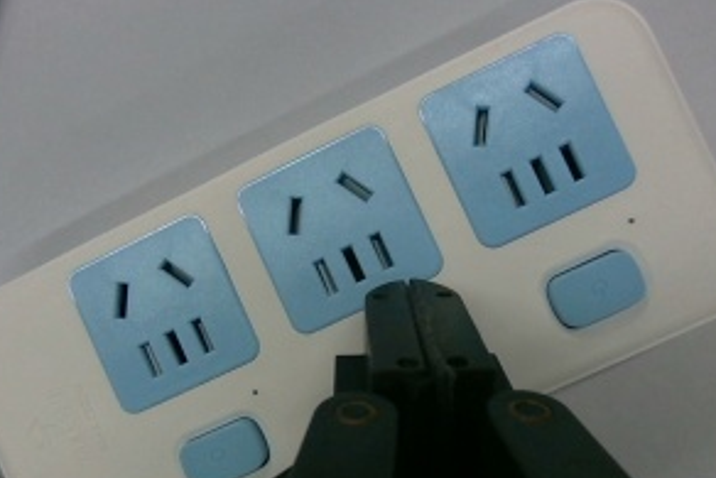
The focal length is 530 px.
Tell me the distance between the camera and the power strip. Answer in a sentence. By my estimate, the power strip is 10.7 centimeters from the camera.
In the real world, how wide is the blue switch at 597,288? Answer in a sentence. From the image, the width of the blue switch at 597,288 is estimated at 1.2 centimeters.
How far does the blue switch at 597,288 extend at its longest? Answer in a sentence. Based on the photo, the length of the blue switch at 597,288 is estimated at 1.8 centimeters.
